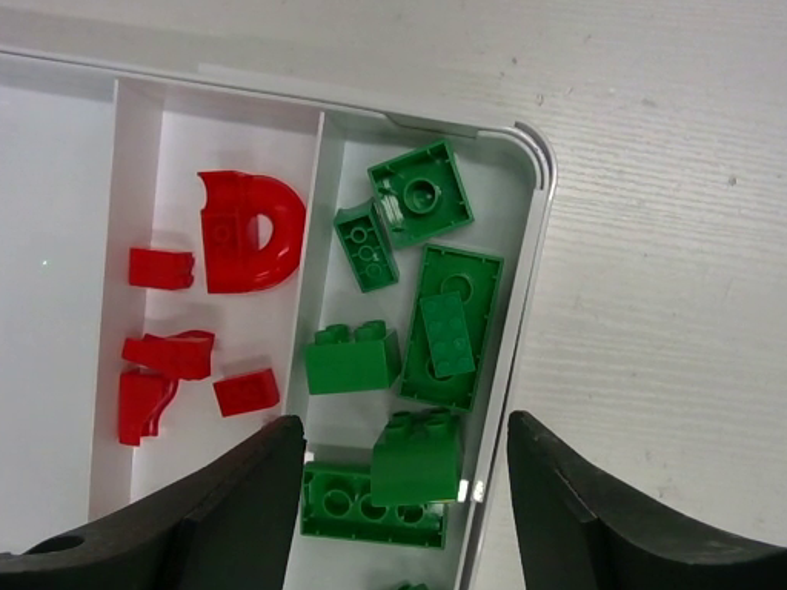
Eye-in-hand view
(1) Does a 0.5 inches opening suffice to grasp the small green square brick near 417,450 across its width? Reply YES or NO.
Solution: NO
(2) Find the distance between the small green square brick near 417,450 and the camera.
Solution: 8.9 inches
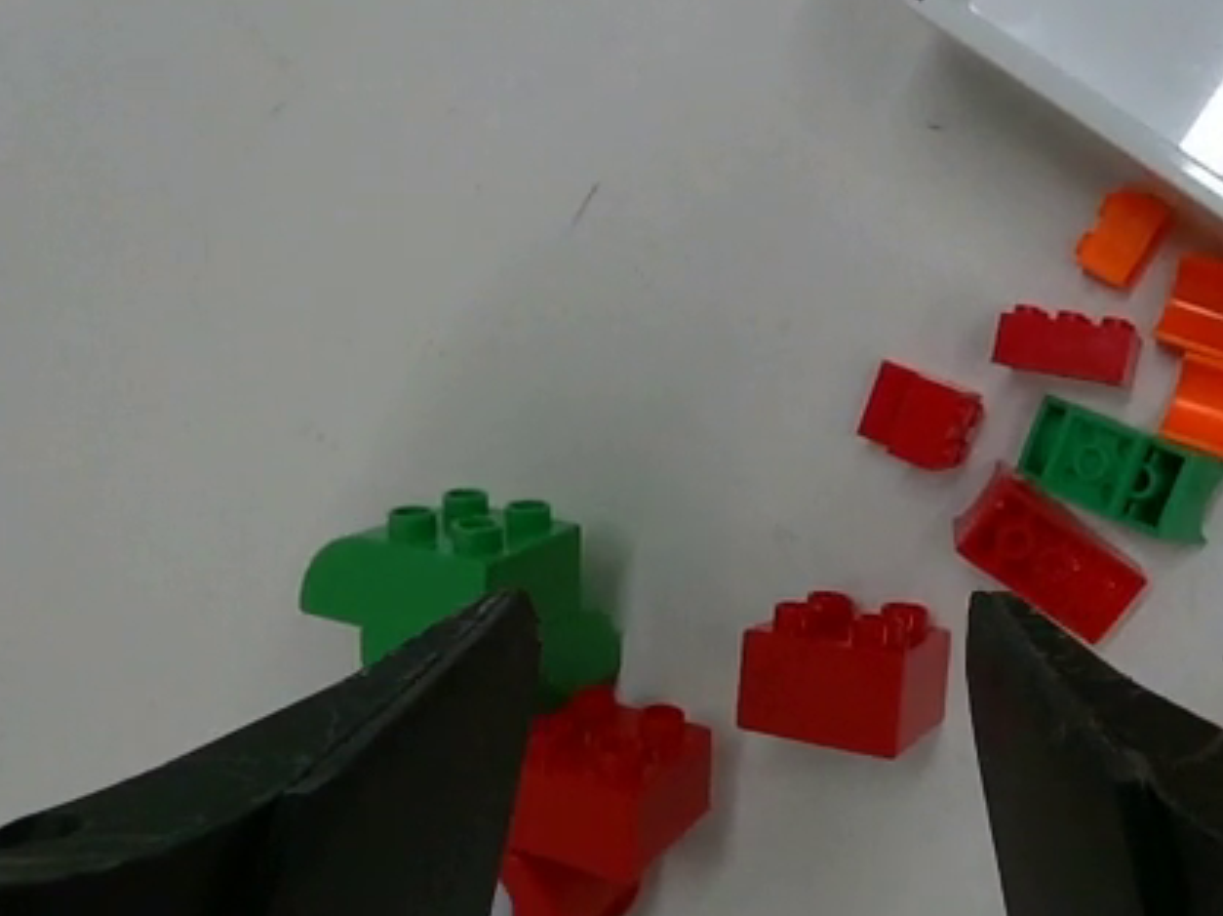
(3) Does a 1.3 inches opening suffice to grasp the green lego near 1081,458 across its width? Reply YES or NO.
Solution: YES
(4) Find the distance between the green brick near 405,575 and the camera.
Solution: 8.6 inches
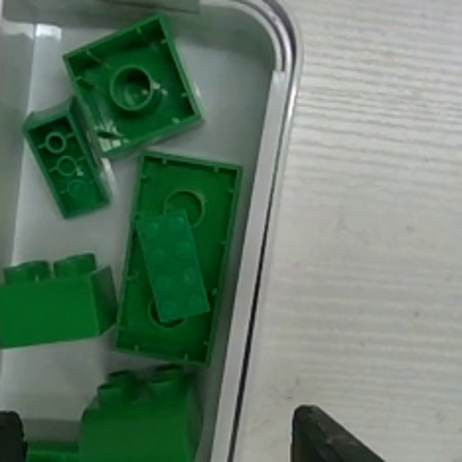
(5) Find the distance between the green brick near 46,301 and the camera.
Solution: 9.1 inches
